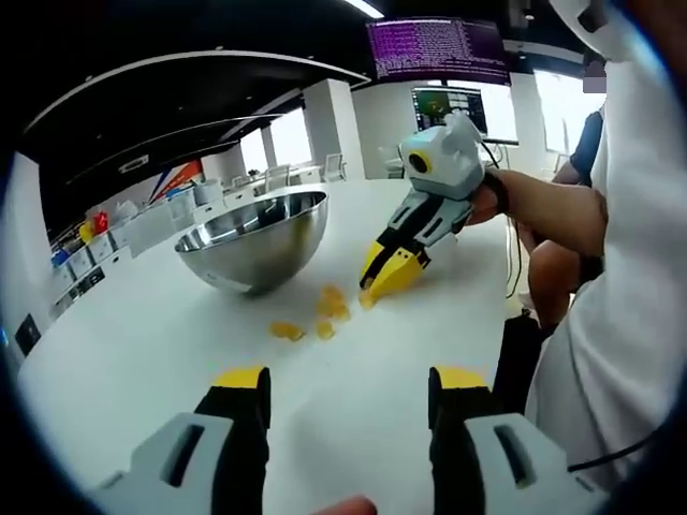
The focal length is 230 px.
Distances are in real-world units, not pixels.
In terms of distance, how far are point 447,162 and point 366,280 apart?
144 mm

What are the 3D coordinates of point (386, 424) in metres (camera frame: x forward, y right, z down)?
(0.107, 0.020, 0.094)

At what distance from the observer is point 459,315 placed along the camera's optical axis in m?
0.176

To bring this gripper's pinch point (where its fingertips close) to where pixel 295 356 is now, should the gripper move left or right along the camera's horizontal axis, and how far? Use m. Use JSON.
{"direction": "left", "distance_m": 0.043}

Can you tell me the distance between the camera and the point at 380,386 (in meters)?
0.133

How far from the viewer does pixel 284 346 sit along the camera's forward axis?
0.179 metres

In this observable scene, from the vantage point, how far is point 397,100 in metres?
3.619

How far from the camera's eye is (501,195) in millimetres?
226

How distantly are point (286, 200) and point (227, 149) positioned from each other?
281.63 inches

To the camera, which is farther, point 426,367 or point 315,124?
point 315,124

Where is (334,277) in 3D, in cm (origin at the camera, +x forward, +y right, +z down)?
(26.9, -2.1, 1.7)

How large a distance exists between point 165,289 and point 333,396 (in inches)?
15.56

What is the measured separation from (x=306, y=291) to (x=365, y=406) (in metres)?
0.154

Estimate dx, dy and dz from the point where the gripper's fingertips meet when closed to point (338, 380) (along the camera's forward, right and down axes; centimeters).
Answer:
(1.8, -0.7, 3.1)

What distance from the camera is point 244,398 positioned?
0.073 meters

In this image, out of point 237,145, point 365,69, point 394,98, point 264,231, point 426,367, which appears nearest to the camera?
point 426,367

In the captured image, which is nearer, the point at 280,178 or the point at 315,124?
the point at 280,178

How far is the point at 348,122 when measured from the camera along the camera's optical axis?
3.815m

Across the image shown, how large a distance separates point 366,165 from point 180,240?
4918 millimetres

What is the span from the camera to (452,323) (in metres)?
0.170

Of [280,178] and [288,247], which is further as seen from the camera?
[280,178]

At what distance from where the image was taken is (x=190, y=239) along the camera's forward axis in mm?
237

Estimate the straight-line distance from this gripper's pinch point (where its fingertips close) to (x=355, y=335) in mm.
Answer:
57

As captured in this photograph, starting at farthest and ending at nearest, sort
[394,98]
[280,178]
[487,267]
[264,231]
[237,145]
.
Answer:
[237,145], [394,98], [280,178], [487,267], [264,231]

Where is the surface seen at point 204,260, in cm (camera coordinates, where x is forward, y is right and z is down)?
(17.3, -13.3, -0.2)

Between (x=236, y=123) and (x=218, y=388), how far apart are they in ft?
20.861

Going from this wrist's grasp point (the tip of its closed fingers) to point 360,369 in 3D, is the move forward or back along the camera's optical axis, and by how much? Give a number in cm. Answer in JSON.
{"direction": "forward", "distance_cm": 2.4}
